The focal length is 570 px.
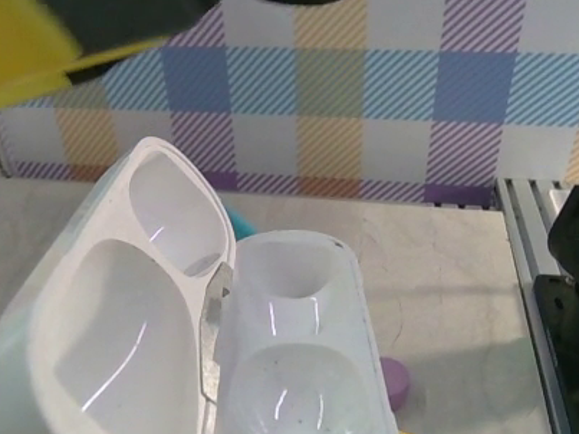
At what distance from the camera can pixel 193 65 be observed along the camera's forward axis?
743 mm

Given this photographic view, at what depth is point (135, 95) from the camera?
0.780 meters

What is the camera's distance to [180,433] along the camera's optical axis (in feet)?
0.181

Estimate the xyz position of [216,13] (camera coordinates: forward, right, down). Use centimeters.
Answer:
(70.4, -9.0, -24.8)

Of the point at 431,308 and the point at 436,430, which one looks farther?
the point at 431,308

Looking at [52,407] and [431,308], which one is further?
[431,308]

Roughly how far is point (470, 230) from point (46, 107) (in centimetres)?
60.6

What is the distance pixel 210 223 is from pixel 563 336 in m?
0.461

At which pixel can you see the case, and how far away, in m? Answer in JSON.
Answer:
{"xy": [293, 433], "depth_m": 0.060}

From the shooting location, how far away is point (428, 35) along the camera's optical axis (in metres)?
0.671

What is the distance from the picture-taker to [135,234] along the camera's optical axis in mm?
69

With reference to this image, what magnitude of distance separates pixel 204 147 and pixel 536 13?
44.7 cm

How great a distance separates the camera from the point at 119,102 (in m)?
0.790

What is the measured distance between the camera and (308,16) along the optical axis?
68.5 cm

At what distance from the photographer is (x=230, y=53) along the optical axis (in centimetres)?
72.7

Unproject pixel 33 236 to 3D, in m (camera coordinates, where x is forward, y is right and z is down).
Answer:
(0.660, -0.300, 0.023)

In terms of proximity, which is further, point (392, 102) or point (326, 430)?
point (392, 102)

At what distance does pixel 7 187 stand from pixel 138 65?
9.58 inches
